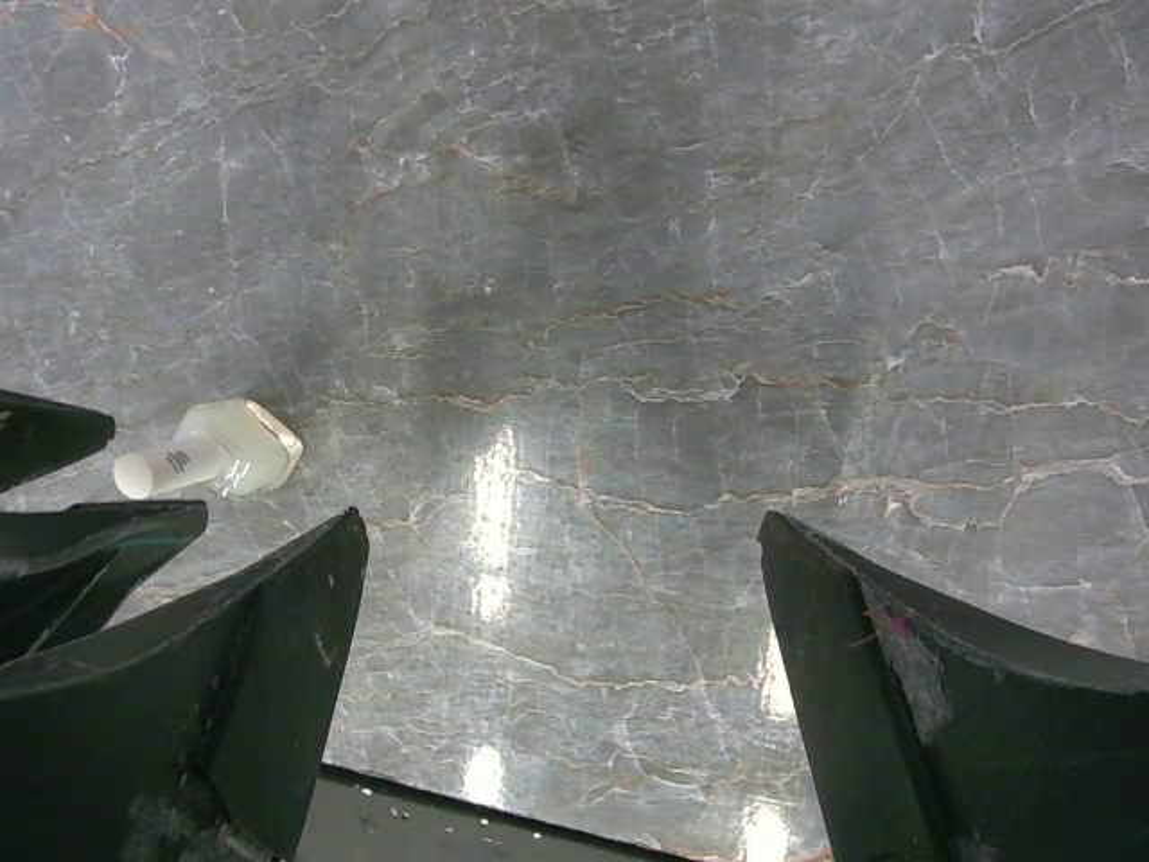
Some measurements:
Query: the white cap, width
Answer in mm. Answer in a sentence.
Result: The white cap measures 16 millimeters across.
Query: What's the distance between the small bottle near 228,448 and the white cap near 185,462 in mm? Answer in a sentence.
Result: The 3D distance between the small bottle near 228,448 and the white cap near 185,462 comes to 20 millimeters.
